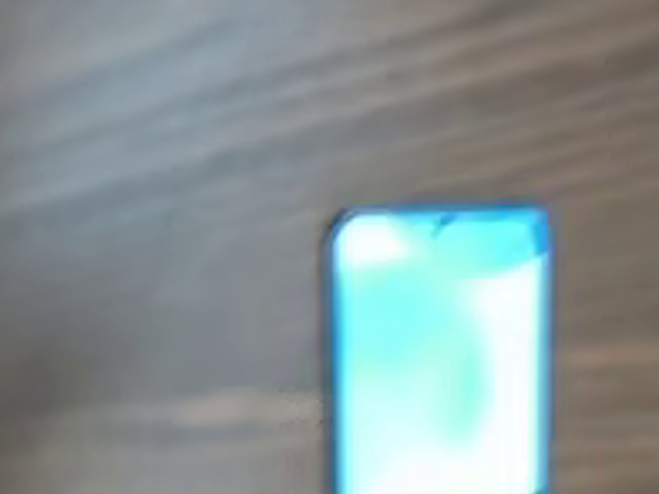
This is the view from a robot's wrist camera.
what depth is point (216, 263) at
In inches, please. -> Roughly 14.2 inches.
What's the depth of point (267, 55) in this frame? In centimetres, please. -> Roughly 36.2 centimetres.
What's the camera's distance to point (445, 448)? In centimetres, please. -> Roughly 37.9 centimetres.
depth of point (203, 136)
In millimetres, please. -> Roughly 357 millimetres.
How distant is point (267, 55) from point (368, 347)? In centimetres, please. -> Roughly 10.1 centimetres.
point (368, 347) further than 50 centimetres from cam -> No.
